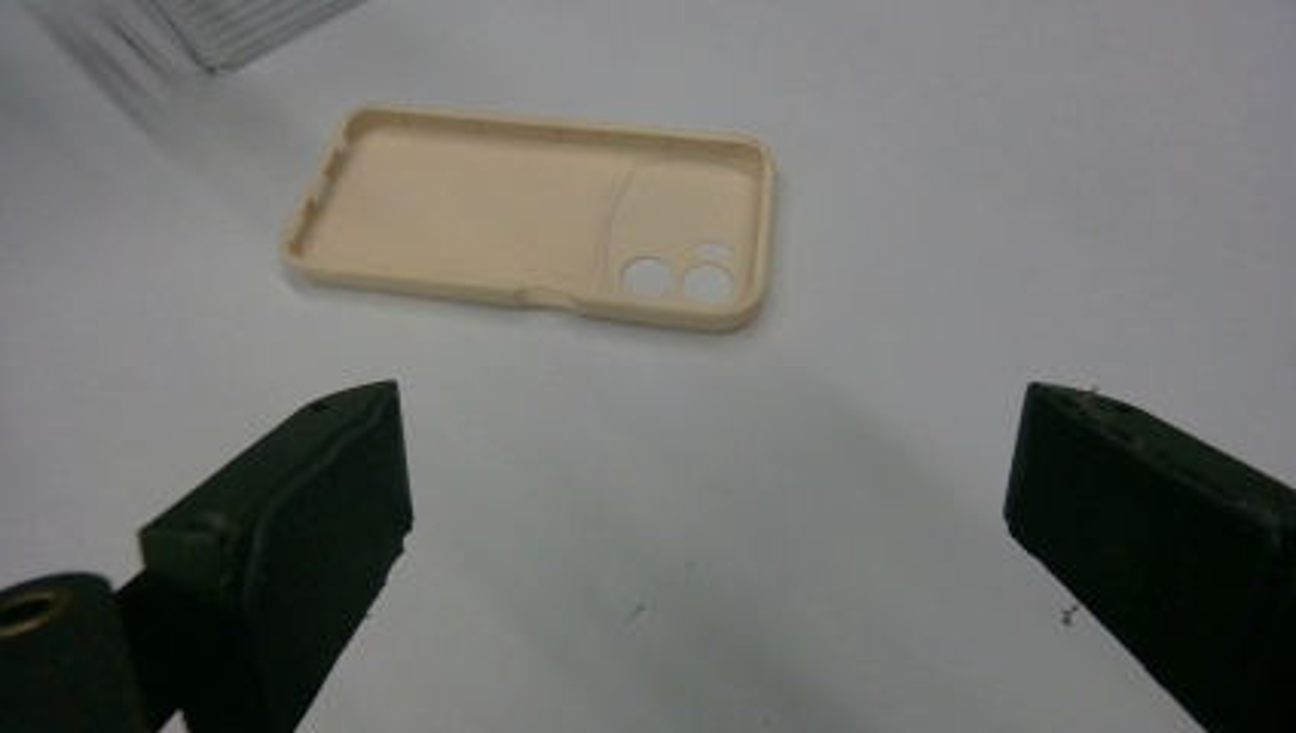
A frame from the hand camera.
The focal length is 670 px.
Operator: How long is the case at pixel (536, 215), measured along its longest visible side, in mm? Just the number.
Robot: 173
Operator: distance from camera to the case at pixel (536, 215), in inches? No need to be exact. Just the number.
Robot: 10
